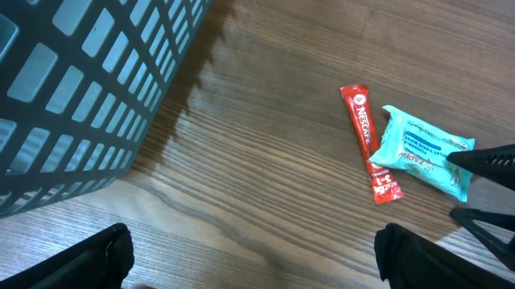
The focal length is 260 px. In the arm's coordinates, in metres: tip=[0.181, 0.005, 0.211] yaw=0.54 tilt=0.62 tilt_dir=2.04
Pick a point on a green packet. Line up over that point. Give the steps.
Green packet: at (417, 144)
Where the gripper would land: (248, 202)
Gap right in the picture ~ 0.198 m
Gap up in the picture ~ 0.068 m
Picture right, in the arm's axes = (cos(yaw), sin(yaw)) = (cos(0.54), sin(0.54)) = (0.858, 0.514)
Picture up, in the arm's axes = (-sin(yaw), cos(yaw)) = (-0.514, 0.858)
Move = gap right * picture right + gap up * picture up = 0.198 * (0.858, 0.514) + 0.068 * (-0.514, 0.858) = (0.135, 0.160) m
Goal = tip + move = (0.181, 0.005) + (0.135, 0.160) = (0.316, 0.165) m
Distance to move = sqrt(0.135**2 + 0.160**2) = 0.209 m
Lined up before moving (within 0.02 m)? 0.209 >= 0.02, so no
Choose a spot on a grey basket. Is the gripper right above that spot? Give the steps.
Grey basket: at (92, 51)
Where the gripper would land: (248, 202)
Gap right in the picture ~ -0.093 m
Gap up in the picture ~ 0.094 m
Picture right, in the arm's axes = (cos(yaw), sin(yaw)) = (cos(0.54), sin(0.54)) = (0.858, 0.514)
Picture up, in the arm's axes = (-sin(yaw), cos(yaw)) = (-0.514, 0.858)
Move = gap right * picture right + gap up * picture up = -0.093 * (0.858, 0.514) + 0.094 * (-0.514, 0.858) = (-0.128, 0.033) m
Goal = tip + move = (0.181, 0.005) + (-0.128, 0.033) = (0.053, 0.038) m
Distance to move = sqrt((-0.128)**2 + 0.033**2) = 0.132 m
Lined up (within 0.02 m)? 0.132 >= 0.02, so no
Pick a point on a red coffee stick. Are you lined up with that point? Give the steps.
Red coffee stick: at (355, 92)
Where the gripper would land: (248, 202)
Gap right in the picture ~ 0.136 m
Gap up in the picture ~ 0.139 m
Picture right, in the arm's axes = (cos(yaw), sin(yaw)) = (cos(0.54), sin(0.54)) = (0.858, 0.514)
Picture up, in the arm's axes = (-sin(yaw), cos(yaw)) = (-0.514, 0.858)
Move = gap right * picture right + gap up * picture up = 0.136 * (0.858, 0.514) + 0.139 * (-0.514, 0.858) = (0.045, 0.189) m
Goal = tip + move = (0.181, 0.005) + (0.045, 0.189) = (0.226, 0.194) m
Distance to move = sqrt(0.045**2 + 0.189**2) = 0.194 m
Lined up (within 0.02 m)? 0.194 >= 0.02, so no
